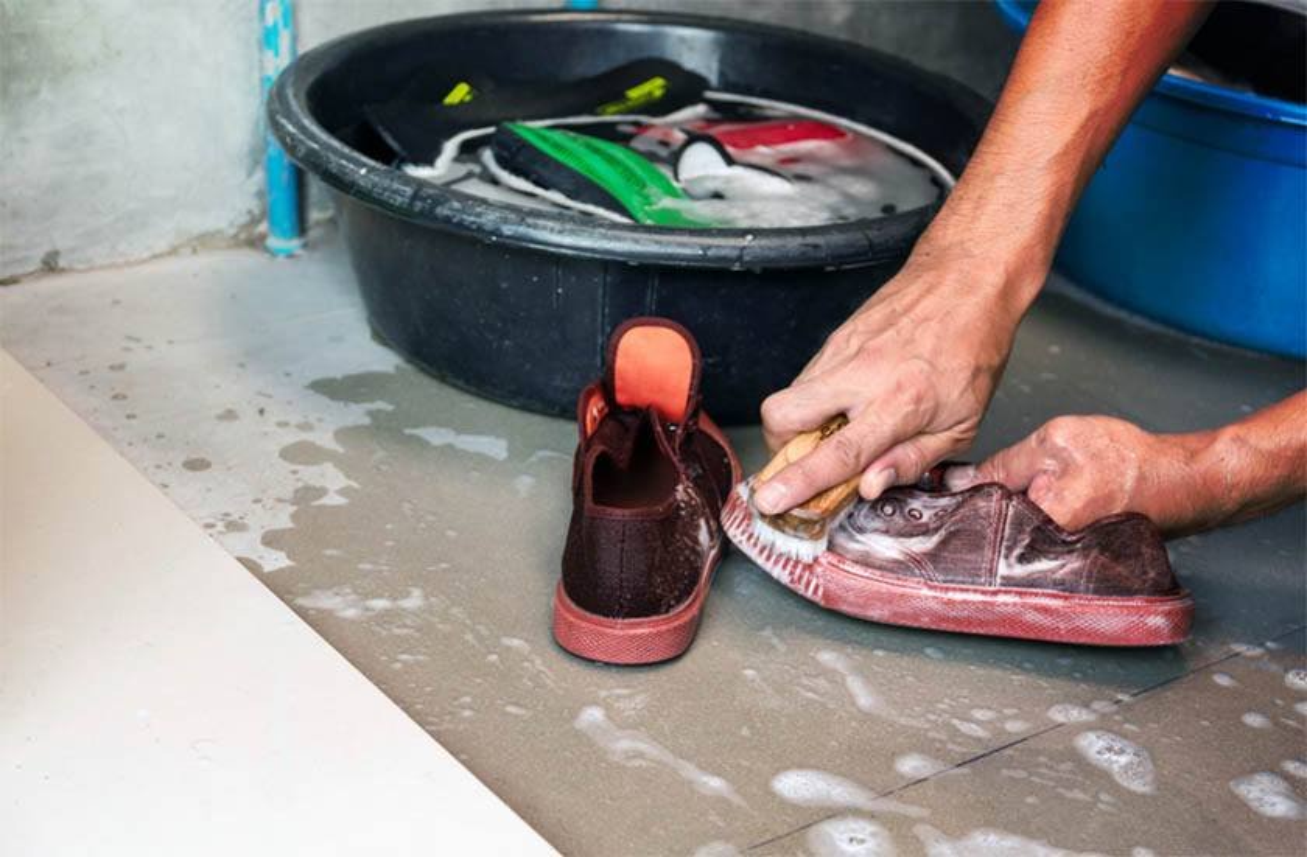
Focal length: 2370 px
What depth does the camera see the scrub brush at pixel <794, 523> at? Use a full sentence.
The scrub brush at pixel <794, 523> lies at roughly 136.8 centimetres from the camera.
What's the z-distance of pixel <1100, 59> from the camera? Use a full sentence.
The camera sees pixel <1100, 59> at a depth of 141.0 centimetres.
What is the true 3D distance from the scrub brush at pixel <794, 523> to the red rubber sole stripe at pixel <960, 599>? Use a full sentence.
The red rubber sole stripe at pixel <960, 599> lies at a distance from the scrub brush at pixel <794, 523> of about 10.9 centimetres.
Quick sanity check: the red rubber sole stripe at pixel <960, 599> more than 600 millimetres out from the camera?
yes
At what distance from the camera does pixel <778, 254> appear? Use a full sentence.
In camera coordinates, pixel <778, 254> has a depth of 146.1 centimetres.
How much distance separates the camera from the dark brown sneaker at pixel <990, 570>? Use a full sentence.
The dark brown sneaker at pixel <990, 570> has a depth from the camera of 138.2 centimetres.
